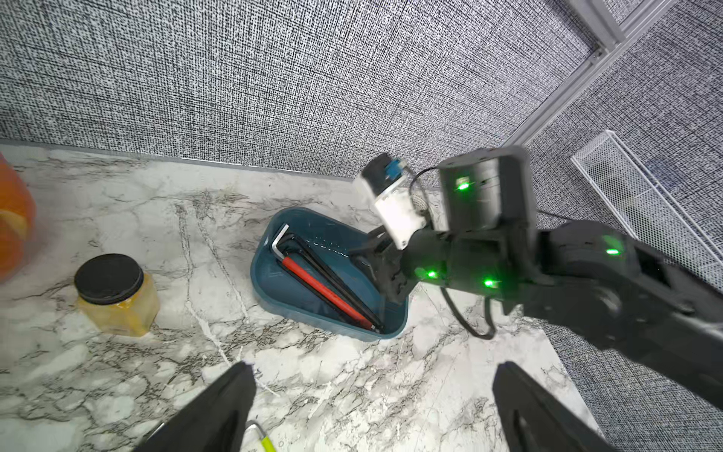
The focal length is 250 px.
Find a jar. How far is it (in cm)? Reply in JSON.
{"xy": [116, 290], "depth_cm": 22.3}
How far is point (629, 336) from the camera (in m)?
0.167
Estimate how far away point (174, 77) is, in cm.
36.5
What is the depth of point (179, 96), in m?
0.384
